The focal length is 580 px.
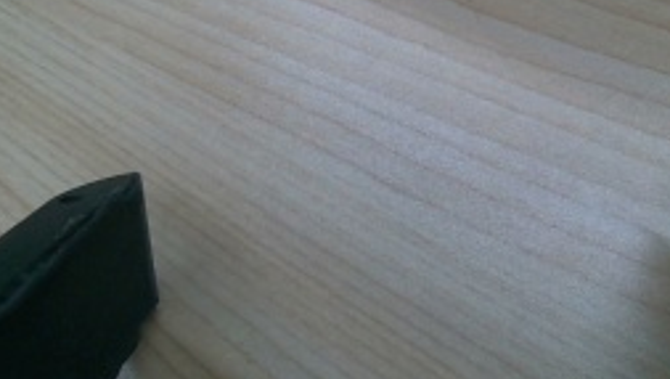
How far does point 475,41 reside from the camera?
118 mm

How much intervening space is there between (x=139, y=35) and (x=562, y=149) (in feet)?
0.297

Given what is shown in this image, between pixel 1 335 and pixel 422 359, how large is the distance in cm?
6.1

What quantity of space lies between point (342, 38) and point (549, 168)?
0.164 feet

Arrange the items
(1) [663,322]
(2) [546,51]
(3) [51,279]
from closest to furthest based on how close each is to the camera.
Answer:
(3) [51,279], (1) [663,322], (2) [546,51]

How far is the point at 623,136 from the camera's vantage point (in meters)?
0.108

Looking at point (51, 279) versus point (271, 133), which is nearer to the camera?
point (51, 279)

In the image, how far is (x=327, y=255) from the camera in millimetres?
103

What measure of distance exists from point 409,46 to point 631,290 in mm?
63

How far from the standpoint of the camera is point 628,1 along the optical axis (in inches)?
4.71

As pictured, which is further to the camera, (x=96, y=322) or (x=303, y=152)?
(x=303, y=152)

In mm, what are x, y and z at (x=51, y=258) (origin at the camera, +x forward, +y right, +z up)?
(65, -30, -7)

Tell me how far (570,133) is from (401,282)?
4.4 cm

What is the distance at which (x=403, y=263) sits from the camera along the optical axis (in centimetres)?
10.2

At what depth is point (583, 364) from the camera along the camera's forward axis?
3.68 inches

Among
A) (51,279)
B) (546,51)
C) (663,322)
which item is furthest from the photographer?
(546,51)

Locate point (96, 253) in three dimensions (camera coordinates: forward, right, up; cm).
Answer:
(7.2, -2.8, -0.7)

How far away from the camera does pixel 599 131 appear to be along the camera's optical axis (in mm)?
109

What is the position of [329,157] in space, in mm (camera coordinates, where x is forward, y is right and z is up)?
(110, -1, 6)

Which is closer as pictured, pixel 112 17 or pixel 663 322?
pixel 663 322

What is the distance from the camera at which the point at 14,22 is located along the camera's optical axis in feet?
0.417

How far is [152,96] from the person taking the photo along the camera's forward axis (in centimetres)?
11.8
